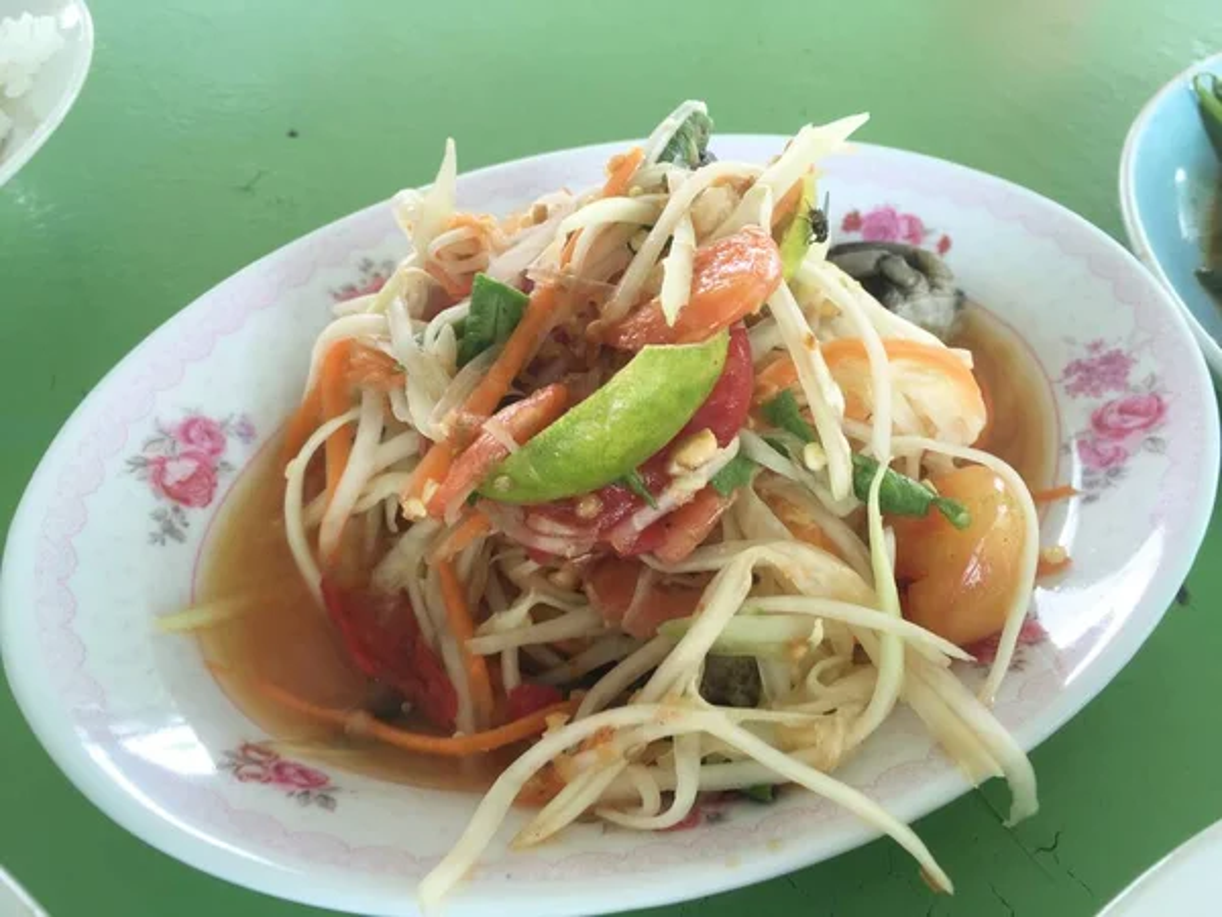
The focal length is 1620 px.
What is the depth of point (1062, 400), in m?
0.333
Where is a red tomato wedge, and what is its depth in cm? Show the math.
Pixel: (654, 469)
Edges: (583, 536), (754, 371)
Apparent size = sqrt((754 - 583)**2 + (536 - 371)**2) = 238 px
Real size ~ 4.4 cm
Depth = focal length * real size / apparent size = 1620 * 4.4 / 238 = 29.9 cm
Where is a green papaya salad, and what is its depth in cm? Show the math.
Pixel: (660, 494)
Edges: (306, 384), (1027, 610)
Apparent size = sqrt((1027 - 306)**2 + (610 - 384)**2) = 756 px
Real size ~ 14.3 cm
Depth = focal length * real size / apparent size = 1620 * 14.3 / 756 = 30.6 cm
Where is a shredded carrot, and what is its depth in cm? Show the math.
Pixel: (418, 738)
Edges: (255, 685), (569, 710)
Apparent size = sqrt((569 - 255)**2 + (710 - 685)**2) = 315 px
Real size ~ 5.9 cm
Depth = focal length * real size / apparent size = 1620 * 5.9 / 315 = 30.3 cm
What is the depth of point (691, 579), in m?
0.311
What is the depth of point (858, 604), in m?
0.295
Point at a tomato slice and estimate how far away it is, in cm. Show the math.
Pixel: (392, 649)
Edges: (326, 577), (453, 728)
Apparent size = sqrt((453 - 326)**2 + (728 - 577)**2) = 197 px
Real size ~ 4.0 cm
Depth = focal length * real size / apparent size = 1620 * 4.0 / 197 = 32.9 cm
